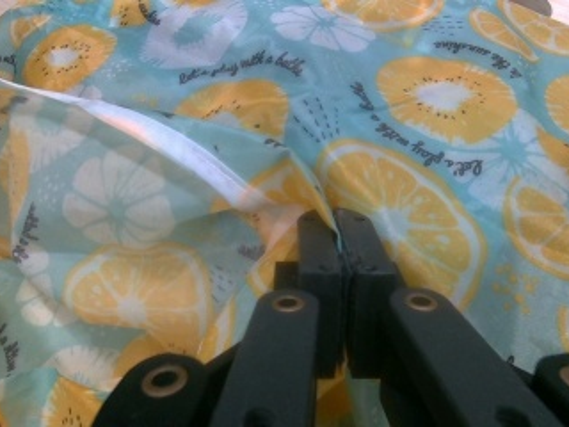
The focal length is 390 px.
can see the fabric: Yes
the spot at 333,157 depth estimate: 11.5 cm
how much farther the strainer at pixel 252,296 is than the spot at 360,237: Not visible
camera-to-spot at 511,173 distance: 11.1 cm
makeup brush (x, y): No makeup brush in this image
